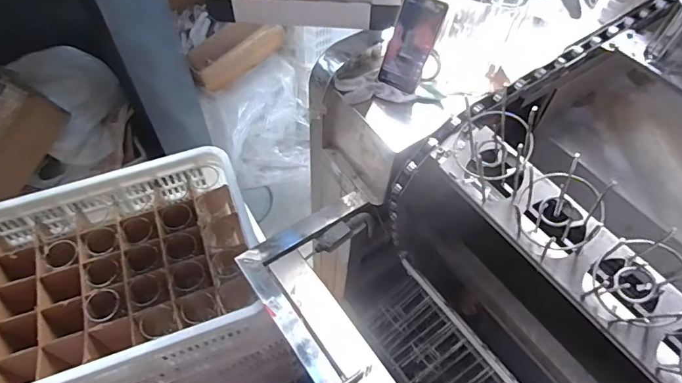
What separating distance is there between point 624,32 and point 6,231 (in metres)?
1.35

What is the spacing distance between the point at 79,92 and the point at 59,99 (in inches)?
3.02

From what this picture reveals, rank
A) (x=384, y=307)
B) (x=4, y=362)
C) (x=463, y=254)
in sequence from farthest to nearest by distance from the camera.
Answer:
(x=463, y=254), (x=384, y=307), (x=4, y=362)

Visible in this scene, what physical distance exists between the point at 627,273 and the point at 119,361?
2.628 ft

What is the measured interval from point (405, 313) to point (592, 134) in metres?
0.55

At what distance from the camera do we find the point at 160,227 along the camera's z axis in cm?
95.4

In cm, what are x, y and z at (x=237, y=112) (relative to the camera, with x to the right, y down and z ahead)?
(-40.8, -30.7, 175.1)

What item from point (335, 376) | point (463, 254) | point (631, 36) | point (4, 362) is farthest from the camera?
point (463, 254)

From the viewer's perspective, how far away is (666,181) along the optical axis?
926mm

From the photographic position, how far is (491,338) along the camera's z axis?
1.66m

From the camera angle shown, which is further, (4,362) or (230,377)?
(230,377)

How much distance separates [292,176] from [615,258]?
1686 millimetres

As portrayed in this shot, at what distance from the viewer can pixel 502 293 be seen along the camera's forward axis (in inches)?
46.81

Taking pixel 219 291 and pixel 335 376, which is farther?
pixel 219 291

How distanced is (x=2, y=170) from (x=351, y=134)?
1.26 meters

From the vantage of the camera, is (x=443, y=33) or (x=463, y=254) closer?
(x=443, y=33)

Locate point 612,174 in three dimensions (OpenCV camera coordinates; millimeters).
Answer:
(525, -31, 900)

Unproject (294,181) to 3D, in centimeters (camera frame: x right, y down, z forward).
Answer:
(-22.8, -4.6, 216.0)

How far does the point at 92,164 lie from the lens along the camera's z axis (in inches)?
72.41

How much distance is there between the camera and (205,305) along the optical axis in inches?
33.86

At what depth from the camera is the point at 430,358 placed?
97.6 cm

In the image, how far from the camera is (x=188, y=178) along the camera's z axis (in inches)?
41.28

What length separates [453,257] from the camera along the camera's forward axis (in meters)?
1.28
